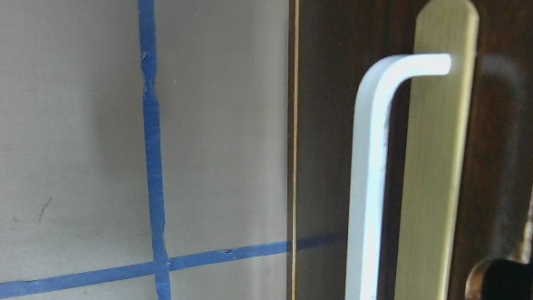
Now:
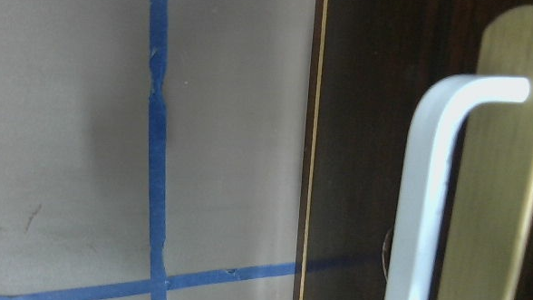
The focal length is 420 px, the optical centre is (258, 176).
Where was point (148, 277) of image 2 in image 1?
[151, 260]
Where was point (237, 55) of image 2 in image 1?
[220, 54]
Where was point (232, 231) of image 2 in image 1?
[226, 215]
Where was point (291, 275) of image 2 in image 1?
[283, 253]
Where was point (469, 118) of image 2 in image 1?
[409, 92]
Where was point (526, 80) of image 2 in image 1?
[448, 55]
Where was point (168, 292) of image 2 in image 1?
[170, 273]
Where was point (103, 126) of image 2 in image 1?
[103, 124]
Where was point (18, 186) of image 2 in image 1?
[30, 181]
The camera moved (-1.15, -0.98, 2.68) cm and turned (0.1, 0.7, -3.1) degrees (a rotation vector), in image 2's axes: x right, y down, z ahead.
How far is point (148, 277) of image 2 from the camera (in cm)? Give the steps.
In image 1: (151, 260)
Lens distortion: small
Corrected for the turn = (151, 260) rotated by (-0.1, -0.7, 3.1) degrees = (141, 255)
Shift in y = 255 - 277 = -22 px
Pixels from centre = 255 - 176 = 79 px
Depth = (focal length * move down - pixels from centre * move ahead) / shift = (420 * (-0.98) - 79 * 2.68) / (-22) = (-411.6 - 211.72) / (-22) = -623.32 / (-22) = 28.3 cm
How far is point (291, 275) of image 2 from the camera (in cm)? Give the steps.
In image 1: (283, 253)
Lens distortion: small
Corrected for the turn = (283, 253) rotated by (-0.1, -0.7, 3.1) degrees = (274, 255)
Shift in y = 255 - 275 = -20 px
Pixels from centre = 255 - 176 = 79 px
Depth = (focal length * move down - pixels from centre * move ahead) / shift = (420 * (-0.98) - 79 * 2.68) / (-20) = (-411.6 - 211.72) / (-20) = -623.32 / (-20) = 31.2 cm
